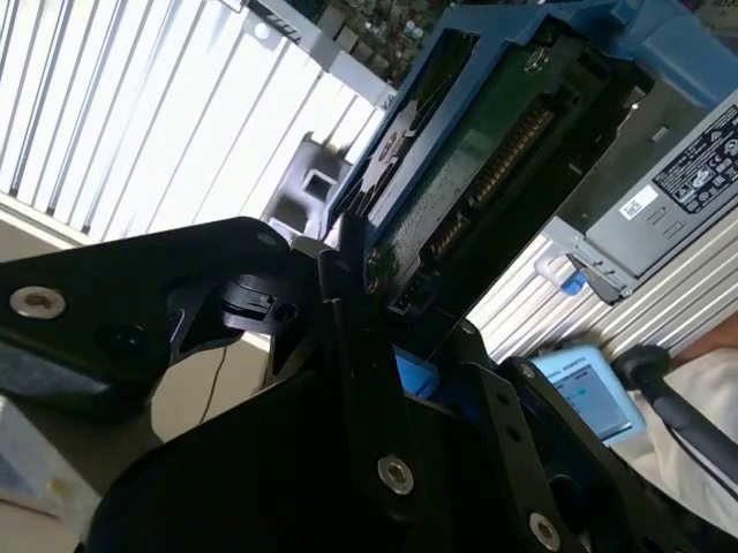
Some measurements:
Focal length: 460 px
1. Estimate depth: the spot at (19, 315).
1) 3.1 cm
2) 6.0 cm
2) 6.0 cm
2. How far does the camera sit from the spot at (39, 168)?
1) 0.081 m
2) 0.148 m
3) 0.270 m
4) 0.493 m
4) 0.493 m
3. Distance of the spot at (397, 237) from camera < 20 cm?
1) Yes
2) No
1) Yes
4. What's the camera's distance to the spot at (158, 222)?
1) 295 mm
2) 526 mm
2) 526 mm
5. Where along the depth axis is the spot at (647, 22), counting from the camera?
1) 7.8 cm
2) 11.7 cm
1) 7.8 cm
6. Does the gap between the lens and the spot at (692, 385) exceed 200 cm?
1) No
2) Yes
1) No
